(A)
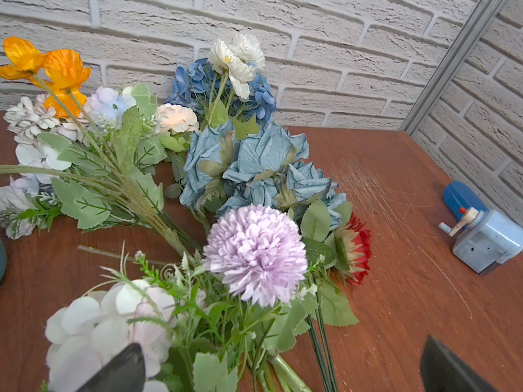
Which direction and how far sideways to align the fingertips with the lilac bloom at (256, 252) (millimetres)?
15 to the left
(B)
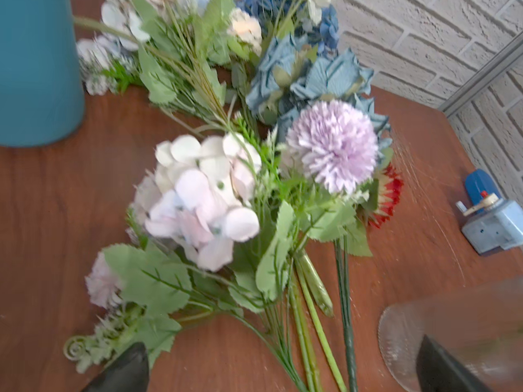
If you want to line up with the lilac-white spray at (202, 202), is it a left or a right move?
left
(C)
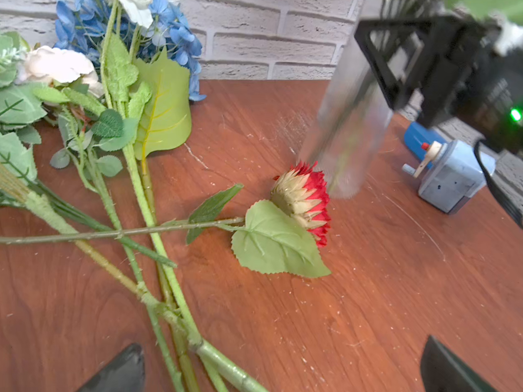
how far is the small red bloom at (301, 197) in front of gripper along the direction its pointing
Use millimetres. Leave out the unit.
176
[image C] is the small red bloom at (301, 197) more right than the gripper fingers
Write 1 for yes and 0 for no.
1
